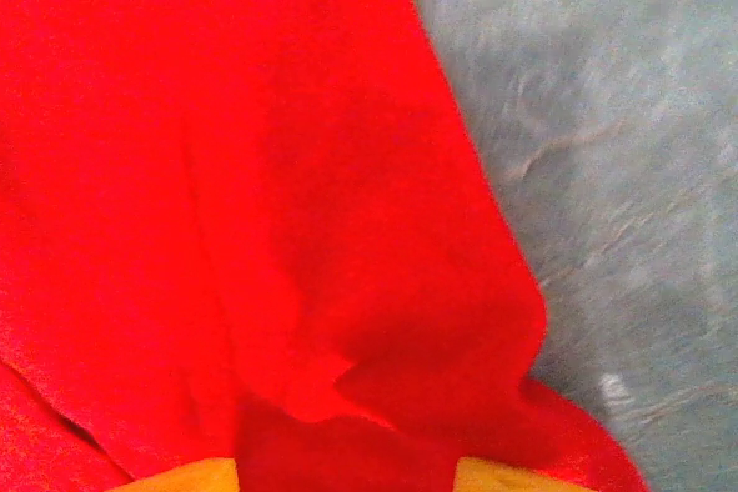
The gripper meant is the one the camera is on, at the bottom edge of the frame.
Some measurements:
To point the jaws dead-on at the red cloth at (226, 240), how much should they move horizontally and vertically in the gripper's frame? 2.3 centimetres to the left; 4.1 centimetres up
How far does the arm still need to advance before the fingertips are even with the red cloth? 2.2 centimetres
